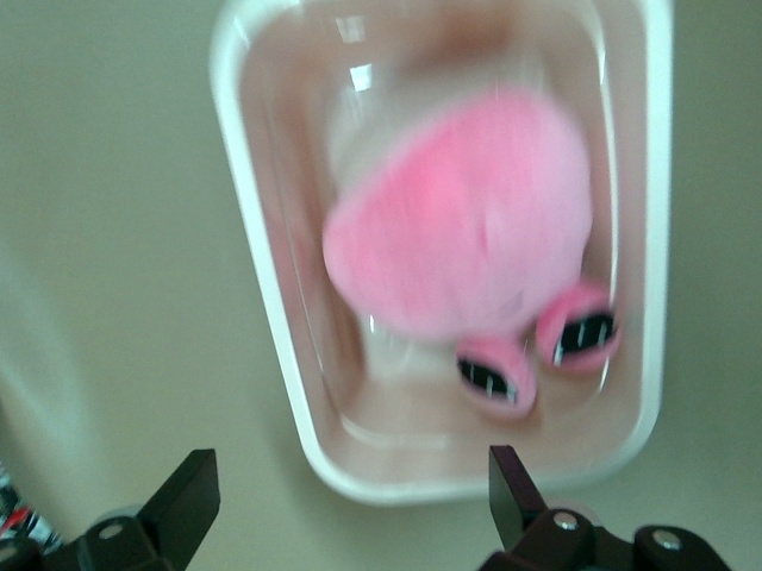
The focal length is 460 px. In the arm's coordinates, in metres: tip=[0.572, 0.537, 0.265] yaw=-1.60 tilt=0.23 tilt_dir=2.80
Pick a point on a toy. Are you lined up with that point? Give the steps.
Toy: at (464, 237)
Where the gripper would land: (380, 304)
Gap right in the picture ≈ 0.053 m
Gap up in the picture ≈ 0.048 m
Picture right, in the arm's axes = (cos(yaw), sin(yaw)) = (cos(-1.60), sin(-1.60)) = (-0.029, -1.000)
Picture up, in the arm's axes = (-sin(yaw), cos(yaw)) = (1.000, -0.029)
Move = gap right × picture right + gap up × picture up = 0.053 × (-0.029, -1.000) + 0.048 × (1.000, -0.029) = (0.046, -0.054) m
New position = tip + move = (0.572, 0.537) + (0.046, -0.054) = (0.618, 0.483) m
Length of the move = √(0.046² + (-0.054)²) = 0.071 m
Lined up (within 0.02 m)? 0.071 ≥ 0.02, so no
